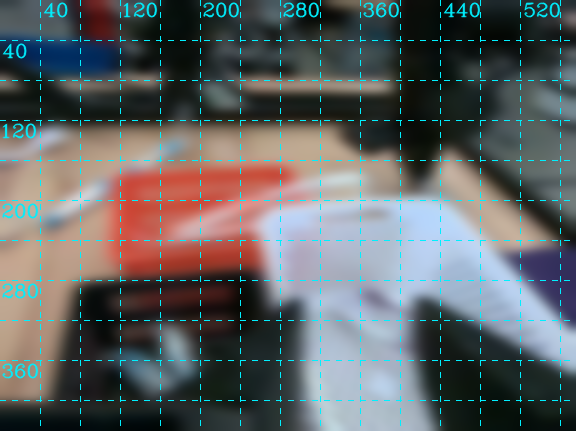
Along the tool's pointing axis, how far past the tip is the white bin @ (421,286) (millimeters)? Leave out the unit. 217
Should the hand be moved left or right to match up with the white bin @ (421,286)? right
